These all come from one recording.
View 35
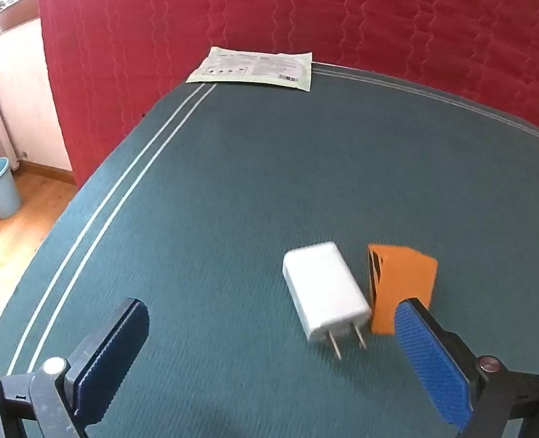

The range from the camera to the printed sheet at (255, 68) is 33.6 centimeters.
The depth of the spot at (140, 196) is 19.7 centimeters.
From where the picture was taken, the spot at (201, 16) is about 37.2 centimeters away.
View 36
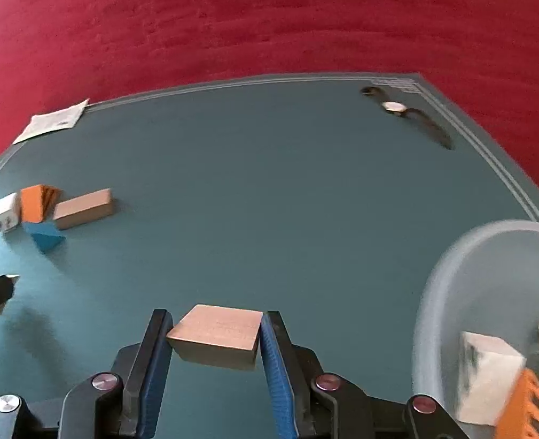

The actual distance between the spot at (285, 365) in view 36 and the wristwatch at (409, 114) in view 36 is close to 40.4 centimeters.
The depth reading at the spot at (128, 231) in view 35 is 17.7 centimeters.
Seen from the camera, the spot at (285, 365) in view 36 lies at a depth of 8.7 centimeters.
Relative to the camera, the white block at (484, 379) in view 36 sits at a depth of 13.5 centimeters.
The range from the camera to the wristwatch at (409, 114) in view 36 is 39.9 centimeters.
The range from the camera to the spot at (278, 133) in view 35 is 25.1 centimeters.
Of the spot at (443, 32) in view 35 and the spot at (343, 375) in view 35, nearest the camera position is the spot at (343, 375) in view 35.
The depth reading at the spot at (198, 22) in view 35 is 37.9 centimeters.
